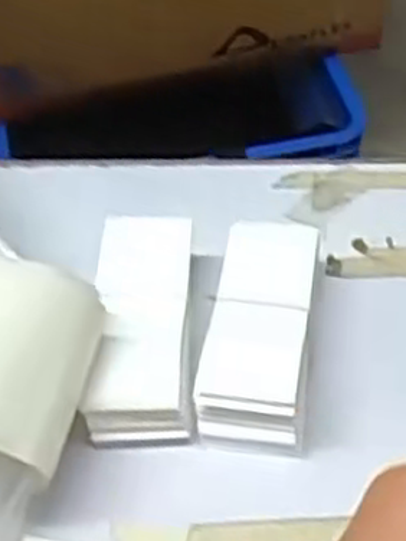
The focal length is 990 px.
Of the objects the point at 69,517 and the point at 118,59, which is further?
the point at 118,59

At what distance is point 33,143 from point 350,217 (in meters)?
0.757

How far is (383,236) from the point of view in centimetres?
38.1

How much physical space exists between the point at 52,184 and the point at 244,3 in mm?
722

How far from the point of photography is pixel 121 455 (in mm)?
326

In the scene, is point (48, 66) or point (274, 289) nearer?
point (274, 289)

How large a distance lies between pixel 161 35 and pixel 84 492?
31.95 inches

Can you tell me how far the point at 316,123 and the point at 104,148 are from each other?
25.8cm

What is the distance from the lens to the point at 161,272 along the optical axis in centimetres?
34.2

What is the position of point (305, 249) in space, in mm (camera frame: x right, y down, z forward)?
(36, -7, 349)

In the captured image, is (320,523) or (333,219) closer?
(320,523)

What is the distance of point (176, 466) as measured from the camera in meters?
0.324

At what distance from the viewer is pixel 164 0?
3.384 feet

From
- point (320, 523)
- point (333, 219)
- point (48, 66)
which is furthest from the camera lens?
point (48, 66)

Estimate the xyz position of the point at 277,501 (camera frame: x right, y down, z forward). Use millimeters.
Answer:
(23, 71, 315)

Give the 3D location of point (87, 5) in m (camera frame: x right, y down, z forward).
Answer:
(-0.120, -0.273, 1.012)

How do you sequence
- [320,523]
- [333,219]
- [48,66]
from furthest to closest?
[48,66]
[333,219]
[320,523]

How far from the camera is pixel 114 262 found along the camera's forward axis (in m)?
0.348

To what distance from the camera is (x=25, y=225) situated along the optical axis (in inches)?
14.70

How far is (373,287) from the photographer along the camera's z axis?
368 millimetres

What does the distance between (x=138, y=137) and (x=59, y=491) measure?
833 millimetres

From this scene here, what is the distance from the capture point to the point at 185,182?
0.406 metres

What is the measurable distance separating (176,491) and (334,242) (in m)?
0.114
